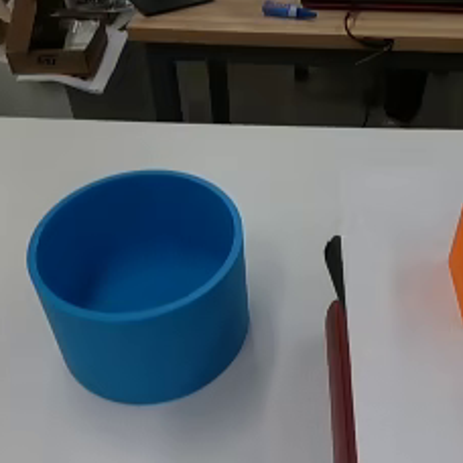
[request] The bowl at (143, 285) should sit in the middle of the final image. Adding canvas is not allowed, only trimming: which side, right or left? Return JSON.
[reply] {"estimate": "right"}
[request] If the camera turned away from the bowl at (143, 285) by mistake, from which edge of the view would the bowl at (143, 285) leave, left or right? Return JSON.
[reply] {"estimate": "left"}
